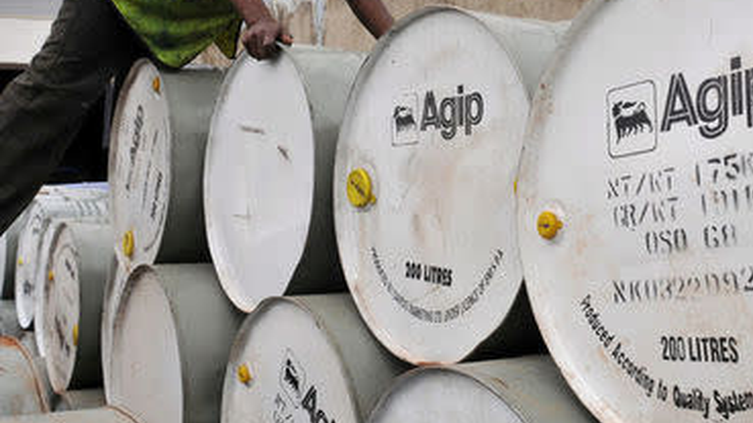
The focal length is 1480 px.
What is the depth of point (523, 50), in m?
2.266
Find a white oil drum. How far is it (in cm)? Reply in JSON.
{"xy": [437, 180], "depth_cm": 236.4}
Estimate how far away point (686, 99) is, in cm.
190.5
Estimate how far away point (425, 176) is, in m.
2.391
